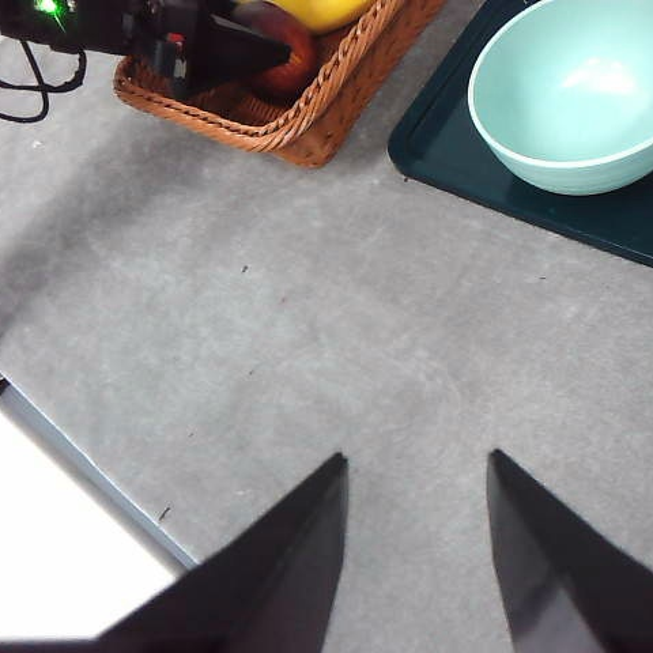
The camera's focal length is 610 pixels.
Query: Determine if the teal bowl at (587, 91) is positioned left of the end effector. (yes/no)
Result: No.
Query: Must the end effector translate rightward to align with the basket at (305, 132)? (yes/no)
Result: No.
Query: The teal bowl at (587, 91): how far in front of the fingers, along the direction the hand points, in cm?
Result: 28.3 cm ahead.
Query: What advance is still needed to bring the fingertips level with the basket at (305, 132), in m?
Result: It's 0.298 m.
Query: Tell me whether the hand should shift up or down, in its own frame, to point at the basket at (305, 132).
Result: Move up.
